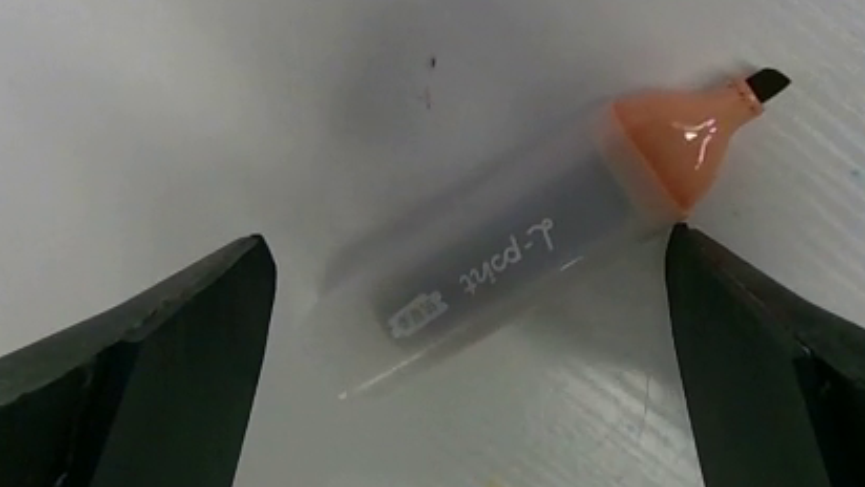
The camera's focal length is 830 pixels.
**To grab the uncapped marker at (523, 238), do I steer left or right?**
right

